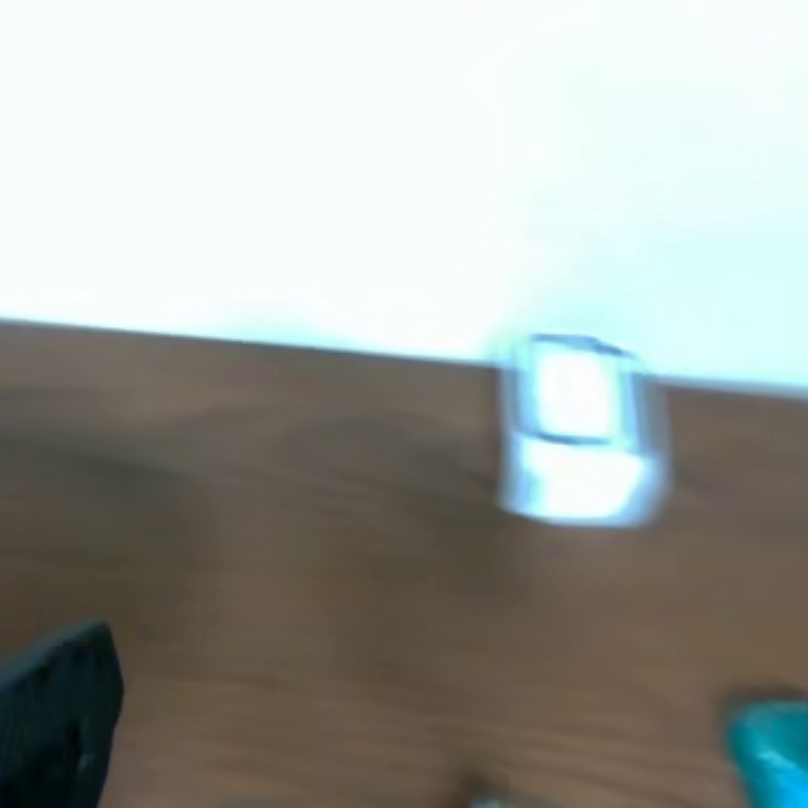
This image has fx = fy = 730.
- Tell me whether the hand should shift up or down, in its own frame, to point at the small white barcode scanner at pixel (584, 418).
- Down
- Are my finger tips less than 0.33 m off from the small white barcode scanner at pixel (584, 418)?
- No
